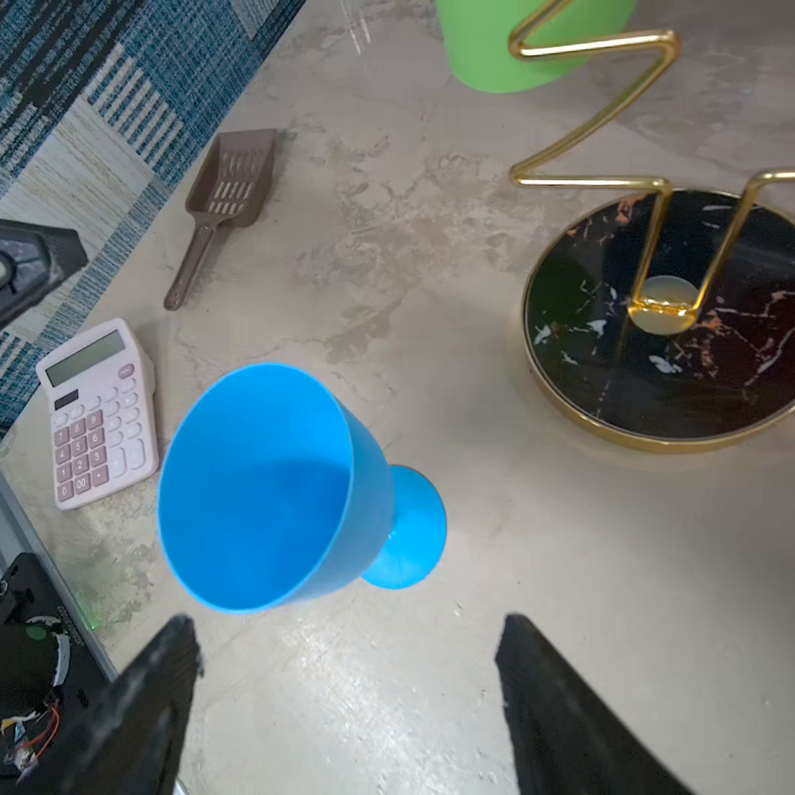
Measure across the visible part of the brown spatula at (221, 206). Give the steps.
Physical size ≈ 19.6 cm
Edges: (178, 307), (256, 129)
Size in pixels = √((256 - 178)² + (307 - 129)²) = 194 px
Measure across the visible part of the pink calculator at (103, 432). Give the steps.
Physical size ≈ 15.0 cm
Edges: (89, 328), (112, 492)
Size in pixels = √((112 - 89)² + (492 - 328)²) = 166 px
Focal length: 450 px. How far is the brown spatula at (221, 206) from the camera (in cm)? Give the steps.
Distance from the camera = focal length · physical size / size in pixels = 450 · 19.6 / 194 = 45.5 cm
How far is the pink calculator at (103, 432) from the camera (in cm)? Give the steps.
Distance from the camera = focal length · physical size / size in pixels = 450 · 15.0 / 166 = 40.7 cm
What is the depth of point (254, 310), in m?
0.415
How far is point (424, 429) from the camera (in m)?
0.314
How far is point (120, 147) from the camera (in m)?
0.536
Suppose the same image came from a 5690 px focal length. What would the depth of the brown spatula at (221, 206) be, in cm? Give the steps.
Distance from the camera = focal length · physical size / size in pixels = 5690 · 19.6 / 194 = 574.9 cm
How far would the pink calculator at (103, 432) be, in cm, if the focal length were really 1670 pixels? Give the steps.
Distance from the camera = focal length · physical size / size in pixels = 1670 · 15.0 / 166 = 150.9 cm
